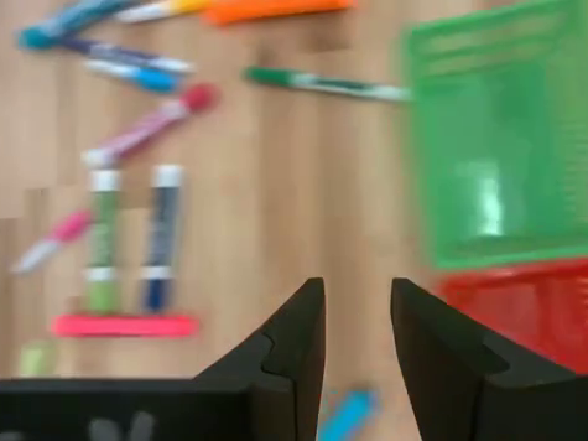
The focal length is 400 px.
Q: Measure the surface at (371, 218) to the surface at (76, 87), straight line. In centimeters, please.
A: 29.6cm
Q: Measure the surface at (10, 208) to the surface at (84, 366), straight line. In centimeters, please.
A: 16.3cm
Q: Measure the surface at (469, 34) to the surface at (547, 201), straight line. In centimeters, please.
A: 12.6cm
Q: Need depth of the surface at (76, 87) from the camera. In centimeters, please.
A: 37.9cm
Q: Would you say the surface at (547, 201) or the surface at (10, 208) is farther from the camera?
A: The surface at (10, 208)
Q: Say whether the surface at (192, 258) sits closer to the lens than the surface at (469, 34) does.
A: No
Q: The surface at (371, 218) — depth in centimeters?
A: 30.1cm
